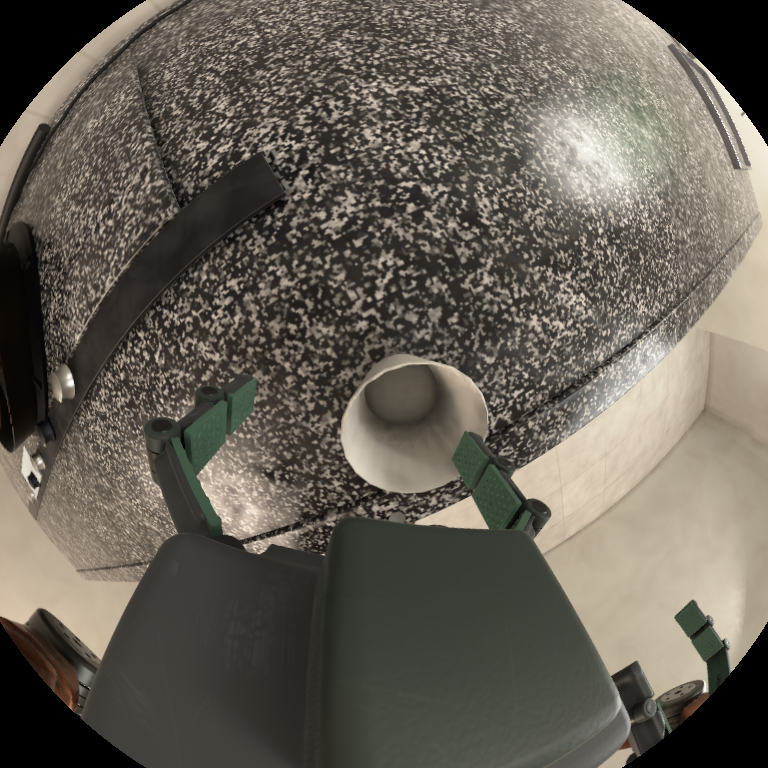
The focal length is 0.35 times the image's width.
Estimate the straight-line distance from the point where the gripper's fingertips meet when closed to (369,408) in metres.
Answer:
0.099

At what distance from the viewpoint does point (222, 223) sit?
0.622 ft

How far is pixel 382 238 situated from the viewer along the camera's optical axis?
0.221 m

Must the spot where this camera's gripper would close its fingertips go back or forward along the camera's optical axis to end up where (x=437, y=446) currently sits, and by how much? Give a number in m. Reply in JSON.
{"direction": "forward", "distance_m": 0.065}

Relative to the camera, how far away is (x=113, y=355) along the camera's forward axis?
0.745 feet

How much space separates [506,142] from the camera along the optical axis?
188mm

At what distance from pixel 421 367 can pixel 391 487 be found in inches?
4.58

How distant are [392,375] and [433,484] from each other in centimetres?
10.9

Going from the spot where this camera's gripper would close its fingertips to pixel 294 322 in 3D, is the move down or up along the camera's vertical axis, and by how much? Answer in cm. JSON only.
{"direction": "up", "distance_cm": 8.2}

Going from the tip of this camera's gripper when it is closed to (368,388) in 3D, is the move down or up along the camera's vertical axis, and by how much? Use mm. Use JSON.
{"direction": "up", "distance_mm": 20}

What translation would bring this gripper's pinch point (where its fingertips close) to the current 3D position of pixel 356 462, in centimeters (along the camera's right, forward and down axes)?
(-0.5, 2.5, 3.3)

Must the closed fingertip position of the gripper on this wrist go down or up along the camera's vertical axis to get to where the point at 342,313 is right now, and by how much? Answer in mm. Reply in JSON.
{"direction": "up", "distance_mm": 89}

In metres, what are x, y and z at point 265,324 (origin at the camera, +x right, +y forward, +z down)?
(-0.113, 0.238, -0.057)

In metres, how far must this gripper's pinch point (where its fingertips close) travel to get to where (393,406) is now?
0.103

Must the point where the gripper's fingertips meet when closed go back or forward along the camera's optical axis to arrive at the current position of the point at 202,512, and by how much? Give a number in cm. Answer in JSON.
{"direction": "back", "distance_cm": 11.2}

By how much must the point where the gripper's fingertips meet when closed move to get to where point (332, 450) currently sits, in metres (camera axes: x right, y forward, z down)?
(-0.041, 0.116, 0.047)

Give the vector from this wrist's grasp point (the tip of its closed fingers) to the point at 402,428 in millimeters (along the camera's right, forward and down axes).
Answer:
(34, 102, 20)

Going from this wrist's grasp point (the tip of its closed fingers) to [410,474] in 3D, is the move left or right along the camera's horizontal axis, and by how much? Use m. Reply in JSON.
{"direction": "right", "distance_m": 0.037}

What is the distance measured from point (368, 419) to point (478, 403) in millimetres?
108

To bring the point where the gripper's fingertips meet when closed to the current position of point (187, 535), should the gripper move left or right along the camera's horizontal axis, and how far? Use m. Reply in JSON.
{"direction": "left", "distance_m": 0.022}
